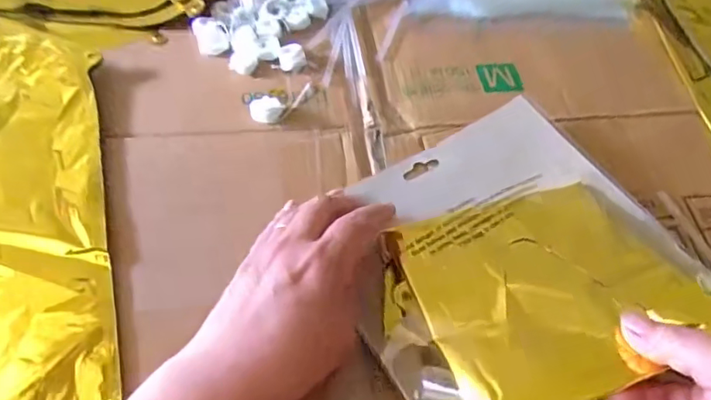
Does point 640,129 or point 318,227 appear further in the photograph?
point 640,129

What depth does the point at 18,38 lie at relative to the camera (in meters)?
0.438

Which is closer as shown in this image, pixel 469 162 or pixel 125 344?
pixel 125 344

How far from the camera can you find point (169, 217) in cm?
36.6

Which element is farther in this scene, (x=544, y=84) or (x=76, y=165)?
(x=544, y=84)

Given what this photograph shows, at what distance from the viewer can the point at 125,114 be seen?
404 millimetres

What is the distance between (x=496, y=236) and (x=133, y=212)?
231 mm

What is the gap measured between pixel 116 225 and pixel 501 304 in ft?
0.789

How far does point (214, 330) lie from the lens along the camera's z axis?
0.265 meters

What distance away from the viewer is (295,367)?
0.265 metres

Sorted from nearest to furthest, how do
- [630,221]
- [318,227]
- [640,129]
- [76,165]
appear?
1. [318,227]
2. [630,221]
3. [76,165]
4. [640,129]

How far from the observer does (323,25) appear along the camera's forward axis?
0.484m

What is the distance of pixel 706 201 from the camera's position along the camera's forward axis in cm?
39.3

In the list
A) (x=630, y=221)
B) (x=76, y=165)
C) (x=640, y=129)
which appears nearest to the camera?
(x=630, y=221)

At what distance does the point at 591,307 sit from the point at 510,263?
1.91 inches

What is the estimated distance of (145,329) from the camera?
323 mm

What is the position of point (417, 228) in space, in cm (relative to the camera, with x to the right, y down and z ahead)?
(3.9, 1.8, 35.1)

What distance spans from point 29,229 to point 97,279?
0.060 meters

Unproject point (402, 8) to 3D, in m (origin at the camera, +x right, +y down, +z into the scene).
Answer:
(0.041, -0.168, 0.492)

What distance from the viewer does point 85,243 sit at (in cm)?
34.5

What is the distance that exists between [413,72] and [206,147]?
176 mm

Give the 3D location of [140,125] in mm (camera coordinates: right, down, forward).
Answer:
(-154, -54, 402)

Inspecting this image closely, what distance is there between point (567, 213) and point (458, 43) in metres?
0.200
